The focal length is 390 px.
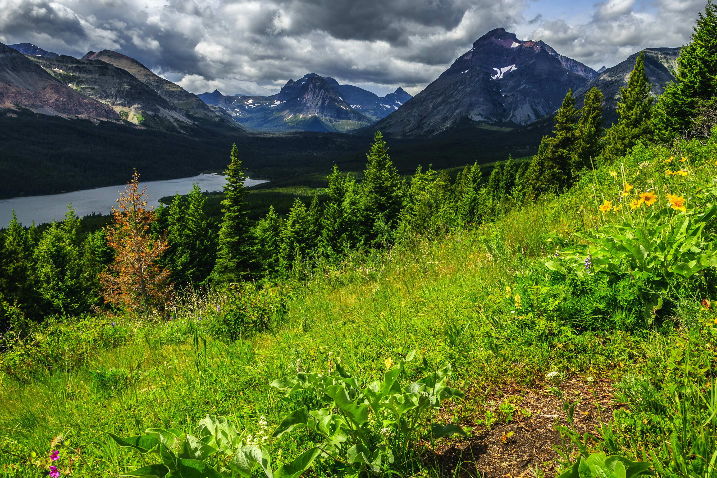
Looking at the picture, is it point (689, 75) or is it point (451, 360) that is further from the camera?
point (689, 75)

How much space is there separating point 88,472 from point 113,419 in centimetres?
63

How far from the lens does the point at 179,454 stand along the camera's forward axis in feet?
5.76

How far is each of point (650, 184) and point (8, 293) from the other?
3346 centimetres

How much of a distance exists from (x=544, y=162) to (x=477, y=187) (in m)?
25.7

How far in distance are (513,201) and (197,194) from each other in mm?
36203

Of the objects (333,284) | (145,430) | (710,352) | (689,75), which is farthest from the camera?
(689,75)

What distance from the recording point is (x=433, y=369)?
2.57 meters

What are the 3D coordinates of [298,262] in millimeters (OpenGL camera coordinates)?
(-964, -379, -6535)

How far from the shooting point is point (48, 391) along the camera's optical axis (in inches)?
153

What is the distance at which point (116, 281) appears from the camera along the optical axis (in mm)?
33502

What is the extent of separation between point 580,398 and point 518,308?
0.83 meters

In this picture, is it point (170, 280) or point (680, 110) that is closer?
point (680, 110)

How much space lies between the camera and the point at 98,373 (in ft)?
12.3

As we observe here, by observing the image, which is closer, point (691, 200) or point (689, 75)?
point (691, 200)

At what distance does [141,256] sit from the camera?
1168 inches

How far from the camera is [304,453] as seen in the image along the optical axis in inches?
63.7

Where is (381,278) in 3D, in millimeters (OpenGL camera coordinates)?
(328, -527, -5236)

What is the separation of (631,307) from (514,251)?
1.98 meters

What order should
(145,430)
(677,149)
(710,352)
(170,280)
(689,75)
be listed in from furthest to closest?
(170,280)
(689,75)
(677,149)
(145,430)
(710,352)

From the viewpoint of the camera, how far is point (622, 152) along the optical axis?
25.4m

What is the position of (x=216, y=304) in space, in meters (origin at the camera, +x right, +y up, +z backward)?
(-1.98, -0.93, -5.73)

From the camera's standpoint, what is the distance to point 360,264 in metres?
6.29
